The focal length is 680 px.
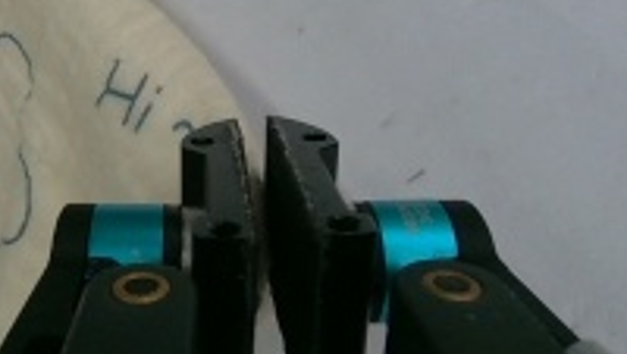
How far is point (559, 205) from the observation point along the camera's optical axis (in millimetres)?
151

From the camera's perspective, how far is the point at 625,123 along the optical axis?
0.16m

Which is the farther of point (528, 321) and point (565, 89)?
point (565, 89)

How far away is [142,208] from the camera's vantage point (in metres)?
0.09

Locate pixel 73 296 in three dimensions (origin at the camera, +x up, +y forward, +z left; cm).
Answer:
(-1.4, 7.6, 2.8)

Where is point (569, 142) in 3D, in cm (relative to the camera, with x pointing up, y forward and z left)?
(0.8, 15.7, -5.3)

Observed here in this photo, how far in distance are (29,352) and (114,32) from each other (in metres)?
0.09

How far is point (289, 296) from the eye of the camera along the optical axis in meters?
0.09

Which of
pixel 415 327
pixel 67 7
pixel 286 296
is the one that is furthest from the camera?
pixel 67 7

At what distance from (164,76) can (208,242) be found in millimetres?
65

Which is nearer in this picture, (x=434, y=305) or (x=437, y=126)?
(x=434, y=305)

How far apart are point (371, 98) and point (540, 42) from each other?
40 millimetres

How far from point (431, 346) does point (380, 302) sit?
1.9 cm

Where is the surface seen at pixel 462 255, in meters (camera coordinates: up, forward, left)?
(-0.009, 0.086, -0.017)

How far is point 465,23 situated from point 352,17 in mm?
27

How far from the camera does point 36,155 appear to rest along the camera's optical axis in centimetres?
15.8

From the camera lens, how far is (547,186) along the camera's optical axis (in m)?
0.15

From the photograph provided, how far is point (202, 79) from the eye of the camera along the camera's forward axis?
137mm

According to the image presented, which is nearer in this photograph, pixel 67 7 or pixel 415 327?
pixel 415 327

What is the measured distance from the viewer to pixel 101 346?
6.0cm

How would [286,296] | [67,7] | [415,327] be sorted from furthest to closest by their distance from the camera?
1. [67,7]
2. [286,296]
3. [415,327]

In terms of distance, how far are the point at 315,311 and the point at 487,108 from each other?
0.309 ft

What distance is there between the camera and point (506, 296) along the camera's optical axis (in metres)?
0.07
